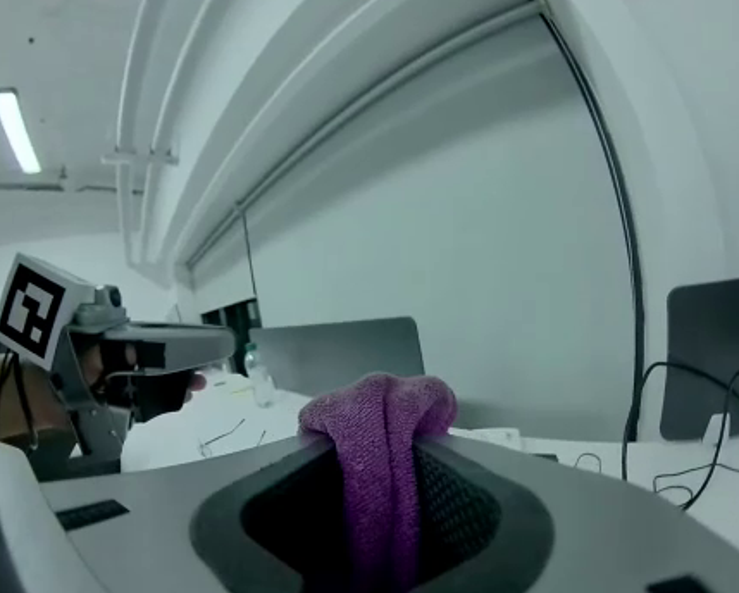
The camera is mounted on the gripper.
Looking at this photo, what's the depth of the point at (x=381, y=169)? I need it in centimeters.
The point at (x=381, y=169) sits about 84.3 centimeters away.
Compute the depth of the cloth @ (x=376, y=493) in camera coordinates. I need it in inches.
Looks like 3.2 inches.
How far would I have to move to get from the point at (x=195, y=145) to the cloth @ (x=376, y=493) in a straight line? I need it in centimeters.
I get 181.7 centimeters.
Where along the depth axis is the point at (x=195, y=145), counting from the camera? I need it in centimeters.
Approximately 124.1 centimeters.
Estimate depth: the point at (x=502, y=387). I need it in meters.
It's 0.670 meters away.
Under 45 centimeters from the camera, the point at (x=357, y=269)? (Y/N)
N.
